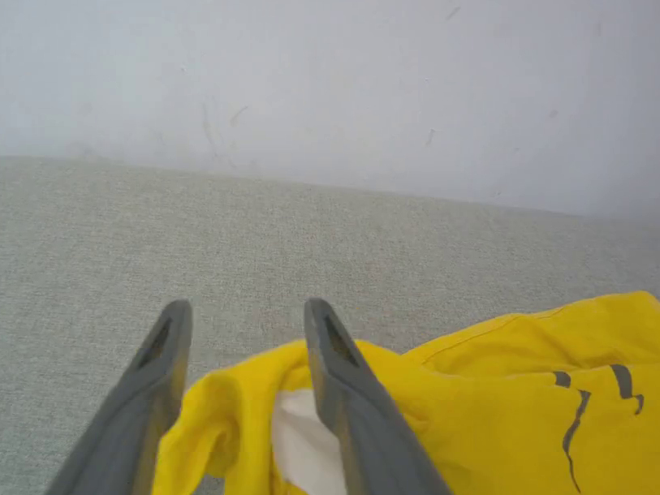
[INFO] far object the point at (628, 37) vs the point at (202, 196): point at (628, 37)
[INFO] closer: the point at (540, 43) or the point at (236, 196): point at (236, 196)
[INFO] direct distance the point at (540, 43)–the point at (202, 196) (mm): 368
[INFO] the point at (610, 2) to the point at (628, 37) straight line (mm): 46
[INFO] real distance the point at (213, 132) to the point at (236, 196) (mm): 179
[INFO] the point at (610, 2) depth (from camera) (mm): 411
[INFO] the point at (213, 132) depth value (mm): 477
